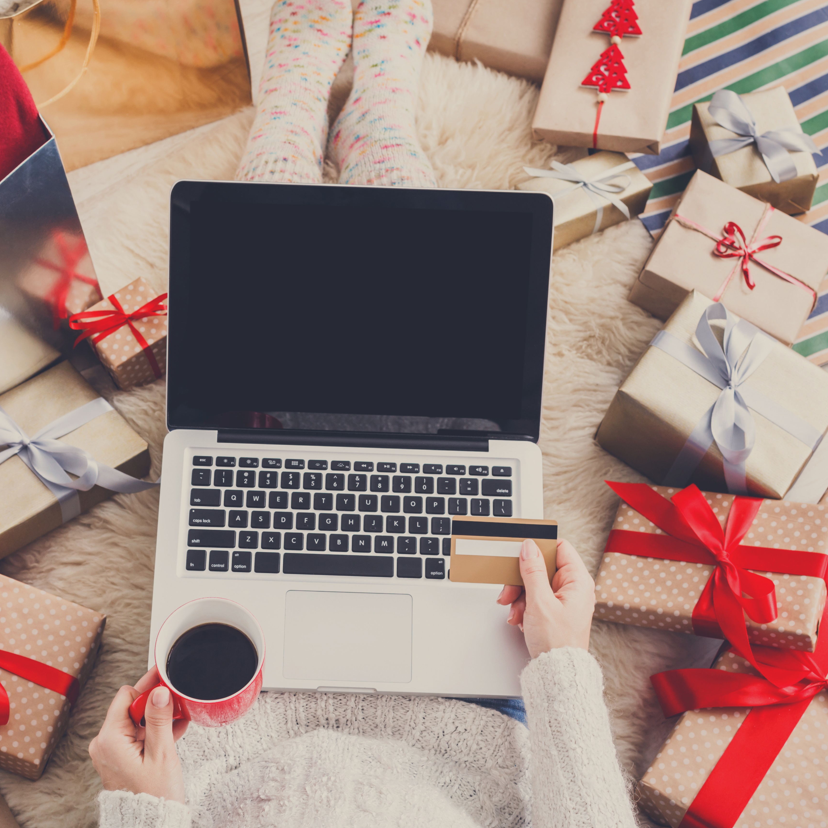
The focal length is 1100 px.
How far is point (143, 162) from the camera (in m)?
1.193
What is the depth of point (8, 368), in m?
1.001
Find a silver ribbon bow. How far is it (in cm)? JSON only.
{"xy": [32, 455], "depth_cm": 96.9}
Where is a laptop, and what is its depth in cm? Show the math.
Pixel: (350, 422)
Edges: (350, 189), (354, 692)
Size in the image = √((354 - 350)² + (692 - 189)²) = 503 px
Physical size ≈ 41.4 cm
Distance = focal length × physical size / size in the image = 1100 × 41.4 / 503 = 90.5 cm
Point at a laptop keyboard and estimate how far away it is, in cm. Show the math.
Pixel: (335, 513)
Edges: (188, 521), (512, 505)
Size in the image = √((512 - 188)² + (521 - 505)²) = 324 px
Physical size ≈ 27.2 cm
Distance = focal length × physical size / size in the image = 1100 × 27.2 / 324 = 92.3 cm
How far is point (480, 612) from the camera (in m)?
0.895
